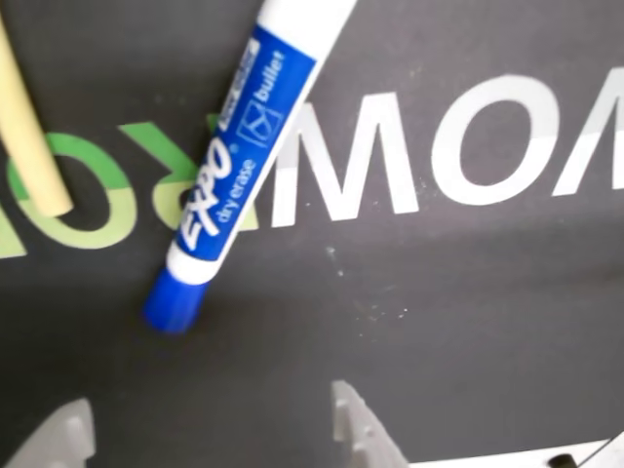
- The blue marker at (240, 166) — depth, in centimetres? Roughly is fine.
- 9 centimeters.
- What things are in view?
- Blue and white marker, pale yellow stick, gripper fingers, dark lettered surface
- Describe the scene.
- A blue and white Expo dry erase marker lies diagonally on a dark surface printed with large white and green letters. Part of a pale yellow stick shows at the left edge. Two gray gripper fingers reach in from the bottom.
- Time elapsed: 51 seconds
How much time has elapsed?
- 51 seconds
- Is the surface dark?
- Yes, it is dark.
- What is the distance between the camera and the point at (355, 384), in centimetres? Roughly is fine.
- 17 centimeters.
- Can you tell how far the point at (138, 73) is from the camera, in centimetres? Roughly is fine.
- 9 centimeters.
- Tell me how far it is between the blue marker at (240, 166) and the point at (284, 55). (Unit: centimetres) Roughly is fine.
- 3 centimeters.
